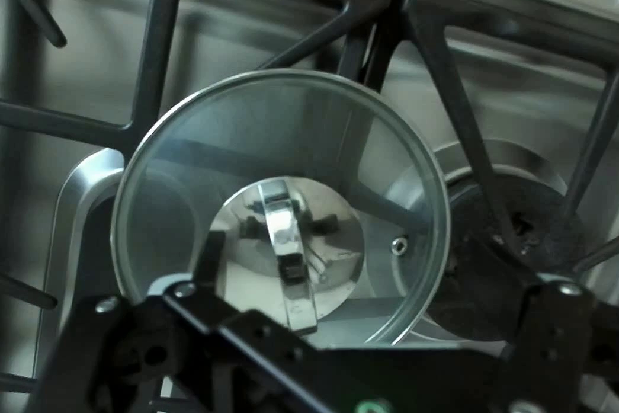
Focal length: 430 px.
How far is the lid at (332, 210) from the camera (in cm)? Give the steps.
Physical span ≈ 16.8 cm
Opposite edges: (129, 163), (448, 238)
Span in pixels = √((448 − 129)² + (238 − 163)²) = 328 px
Distance from the camera = focal length × physical span / span in pixels = 430 × 16.8 / 328 = 22.0 cm
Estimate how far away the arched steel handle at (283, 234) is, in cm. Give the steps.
Physical span ≈ 6.7 cm
Opposite edges: (272, 180), (305, 332)
Span in pixels = √((305 − 272)² + (332 − 180)²) = 156 px
Distance from the camera = focal length × physical span / span in pixels = 430 × 6.7 / 156 = 18.5 cm
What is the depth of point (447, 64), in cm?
22.1
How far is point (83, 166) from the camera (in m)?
0.285
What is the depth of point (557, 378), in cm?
7.6
